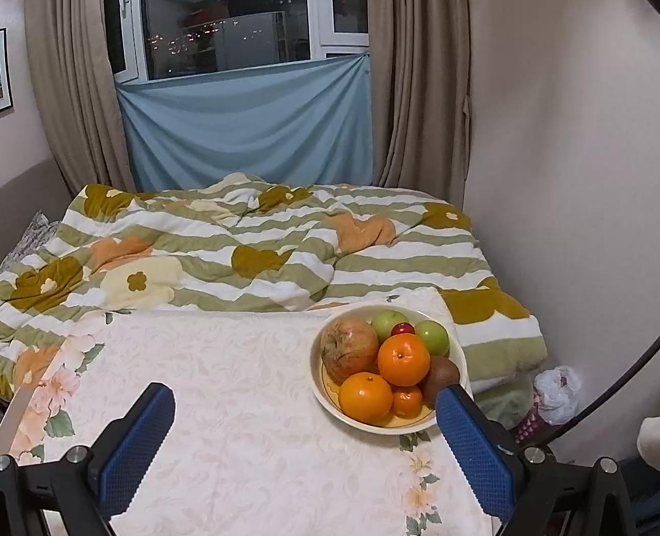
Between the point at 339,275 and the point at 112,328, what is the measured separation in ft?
1.945

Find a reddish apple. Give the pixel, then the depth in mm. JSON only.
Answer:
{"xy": [348, 347], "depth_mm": 333}

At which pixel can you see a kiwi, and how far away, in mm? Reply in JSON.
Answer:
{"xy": [441, 374], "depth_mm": 317}

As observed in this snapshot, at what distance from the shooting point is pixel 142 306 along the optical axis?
0.747m

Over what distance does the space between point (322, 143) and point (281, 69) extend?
1.451 feet

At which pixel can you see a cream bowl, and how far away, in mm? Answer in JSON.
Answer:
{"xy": [321, 393], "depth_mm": 328}

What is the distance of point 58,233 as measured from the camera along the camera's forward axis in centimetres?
89.9

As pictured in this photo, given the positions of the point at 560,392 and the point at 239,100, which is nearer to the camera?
the point at 560,392

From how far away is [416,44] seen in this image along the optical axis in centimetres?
103.9

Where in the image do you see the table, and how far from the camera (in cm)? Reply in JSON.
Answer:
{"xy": [252, 486], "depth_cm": 25.6}

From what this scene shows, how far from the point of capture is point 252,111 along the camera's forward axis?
139.4 centimetres

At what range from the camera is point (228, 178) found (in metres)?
1.363

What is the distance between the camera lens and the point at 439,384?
312 millimetres

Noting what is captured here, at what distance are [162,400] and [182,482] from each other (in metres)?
0.263

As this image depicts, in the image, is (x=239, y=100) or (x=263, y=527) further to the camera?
(x=239, y=100)

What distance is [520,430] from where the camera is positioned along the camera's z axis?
0.680 m

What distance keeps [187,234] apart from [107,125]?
862 mm

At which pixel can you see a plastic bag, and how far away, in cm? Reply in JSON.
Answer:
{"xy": [555, 392], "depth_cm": 59.9}

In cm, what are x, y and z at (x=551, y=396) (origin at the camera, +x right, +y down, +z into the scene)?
(57.3, 30.2, 59.6)

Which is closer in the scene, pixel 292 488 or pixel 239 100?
pixel 292 488

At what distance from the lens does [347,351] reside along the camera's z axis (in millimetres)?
332

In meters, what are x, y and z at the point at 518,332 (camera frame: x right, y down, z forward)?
(0.390, 0.120, 0.549)
